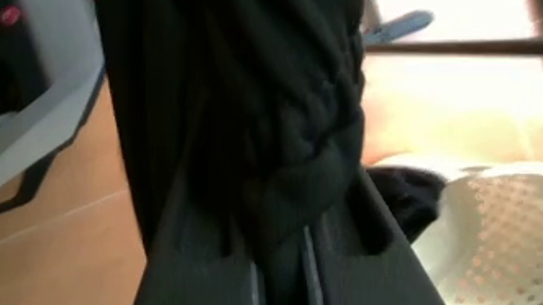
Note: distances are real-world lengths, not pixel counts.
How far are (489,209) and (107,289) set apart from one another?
85.6cm

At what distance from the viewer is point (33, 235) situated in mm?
1182

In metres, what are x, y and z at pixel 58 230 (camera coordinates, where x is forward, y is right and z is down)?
(1.191, -0.491, 0.180)

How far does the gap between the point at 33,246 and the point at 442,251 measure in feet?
2.96

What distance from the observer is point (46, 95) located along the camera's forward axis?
0.83 meters

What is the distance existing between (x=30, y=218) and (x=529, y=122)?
3.903ft

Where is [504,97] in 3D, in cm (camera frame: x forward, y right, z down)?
(129.4, 54.4, -13.2)

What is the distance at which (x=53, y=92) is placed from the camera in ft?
2.73

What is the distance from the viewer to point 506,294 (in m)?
1.11

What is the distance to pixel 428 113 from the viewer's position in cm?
126.4

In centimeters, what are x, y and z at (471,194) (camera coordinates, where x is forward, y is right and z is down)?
(110.4, 39.5, 8.1)

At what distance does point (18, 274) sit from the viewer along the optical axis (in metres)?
1.20

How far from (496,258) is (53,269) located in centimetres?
96.5

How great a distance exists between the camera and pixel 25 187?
2.943ft

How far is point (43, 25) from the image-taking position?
0.80 m

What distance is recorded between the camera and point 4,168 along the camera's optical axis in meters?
0.83

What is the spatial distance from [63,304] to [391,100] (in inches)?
35.60

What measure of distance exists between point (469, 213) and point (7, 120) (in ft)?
2.94
